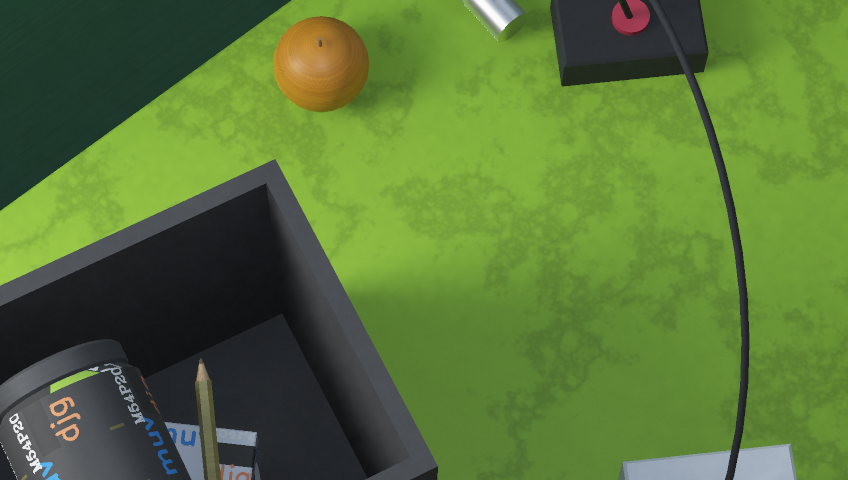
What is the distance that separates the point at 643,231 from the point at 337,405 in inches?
9.30

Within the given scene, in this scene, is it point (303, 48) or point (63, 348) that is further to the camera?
point (303, 48)

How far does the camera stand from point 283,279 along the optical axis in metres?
1.62

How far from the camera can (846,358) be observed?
67.06 inches

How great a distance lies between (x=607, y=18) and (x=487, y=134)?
108 mm

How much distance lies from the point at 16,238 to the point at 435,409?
0.29 m

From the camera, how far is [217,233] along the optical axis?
153.7cm

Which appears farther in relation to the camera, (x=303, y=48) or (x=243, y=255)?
(x=303, y=48)

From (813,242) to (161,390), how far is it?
0.43m

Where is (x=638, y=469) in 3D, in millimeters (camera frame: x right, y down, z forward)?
(127, 136, 1605)

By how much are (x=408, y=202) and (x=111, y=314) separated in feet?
0.82

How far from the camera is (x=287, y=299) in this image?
1.65 m

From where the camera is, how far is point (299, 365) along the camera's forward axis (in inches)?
66.75

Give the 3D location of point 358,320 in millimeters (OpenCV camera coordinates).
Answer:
(-36, 44, 1477)

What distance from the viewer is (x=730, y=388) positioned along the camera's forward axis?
5.563ft

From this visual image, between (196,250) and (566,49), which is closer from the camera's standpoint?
(196,250)

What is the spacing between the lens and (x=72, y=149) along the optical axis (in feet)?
7.45

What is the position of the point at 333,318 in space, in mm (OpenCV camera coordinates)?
(-50, 43, 1492)

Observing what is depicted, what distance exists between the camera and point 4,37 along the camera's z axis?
6.649ft

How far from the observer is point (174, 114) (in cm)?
176.0

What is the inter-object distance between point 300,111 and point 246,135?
3.9cm
